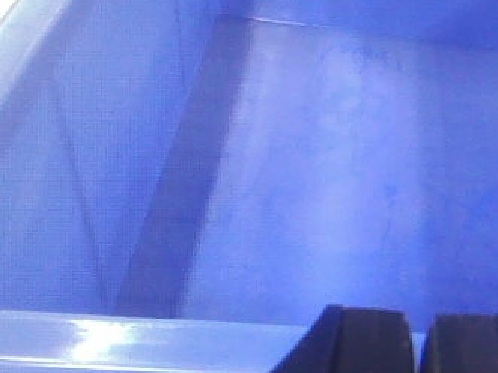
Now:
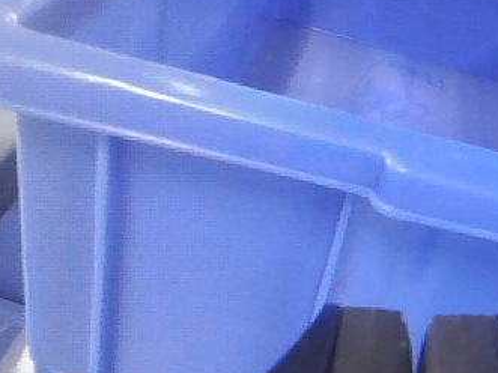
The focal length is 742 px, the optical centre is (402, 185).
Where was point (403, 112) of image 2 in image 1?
[360, 107]
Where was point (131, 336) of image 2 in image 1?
out of view
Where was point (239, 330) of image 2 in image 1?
out of view
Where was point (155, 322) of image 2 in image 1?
out of view
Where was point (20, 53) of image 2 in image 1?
out of view
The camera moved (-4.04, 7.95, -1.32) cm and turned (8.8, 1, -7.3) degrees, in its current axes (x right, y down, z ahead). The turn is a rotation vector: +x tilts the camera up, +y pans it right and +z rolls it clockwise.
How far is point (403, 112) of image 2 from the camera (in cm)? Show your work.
Match in image 1: (360, 107)
Lens distortion: small
Corrected for the turn = (360, 107) rotated by (-8.8, -1, 7.3) degrees = (350, 215)
Disparity in y = 215 - 112 = 103 px
Pixels from centre = 215 - 185 = 30 px
Depth = (focal length · move down - pixels from centre · move ahead) / disparity = (742 · 7.95 - 30 · (-1.32)) / 103 = (5898.9 - (-39.6)) / 103 = 5938.5 / 103 = 57.7 cm
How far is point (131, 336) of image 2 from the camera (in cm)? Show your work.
Match in image 1: out of view, so can't triangulate
Depth ≈ 25.2 cm
